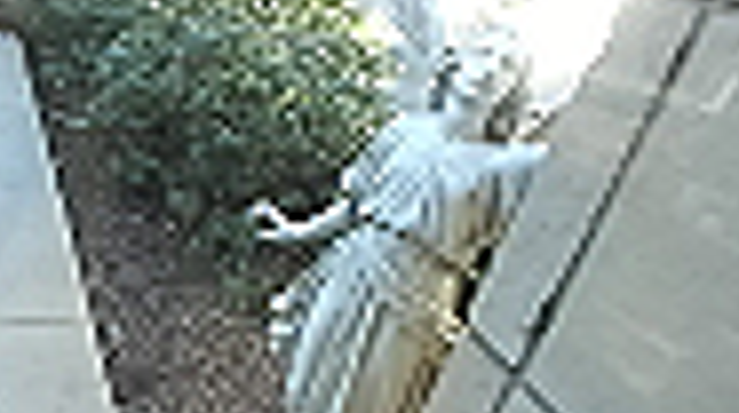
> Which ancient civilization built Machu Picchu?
The Inca built Machu Picchu in the 15th century.
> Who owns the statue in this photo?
I can't tell from the photo who owns it.
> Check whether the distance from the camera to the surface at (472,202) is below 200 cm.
yes
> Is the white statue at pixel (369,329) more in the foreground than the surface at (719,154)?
no
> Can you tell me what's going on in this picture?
A pale statue of a robed figure with an outstretched arm stands outdoors beside a leafy green bush, with paved concrete on either side.
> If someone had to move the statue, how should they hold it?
Support the body, not the arms.
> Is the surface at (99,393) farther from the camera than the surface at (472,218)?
yes
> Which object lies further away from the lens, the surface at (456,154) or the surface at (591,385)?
the surface at (456,154)
